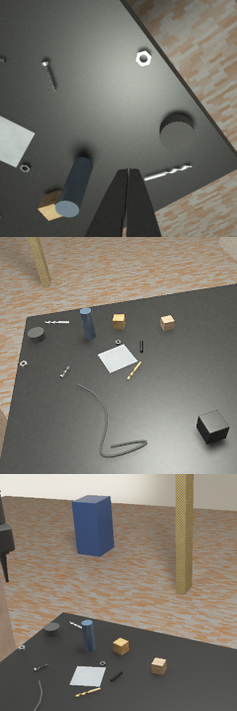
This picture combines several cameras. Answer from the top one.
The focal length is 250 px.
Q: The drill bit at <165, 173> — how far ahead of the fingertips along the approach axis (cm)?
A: Roughly 20.3cm.
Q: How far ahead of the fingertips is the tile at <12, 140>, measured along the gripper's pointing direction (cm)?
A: Roughly 21.3cm.
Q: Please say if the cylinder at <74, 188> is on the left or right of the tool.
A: Left.
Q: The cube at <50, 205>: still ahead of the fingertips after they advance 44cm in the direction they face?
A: No.
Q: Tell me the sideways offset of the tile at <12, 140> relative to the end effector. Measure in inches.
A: 7.3in to the left.
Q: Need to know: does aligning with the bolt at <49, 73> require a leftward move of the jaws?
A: Yes.
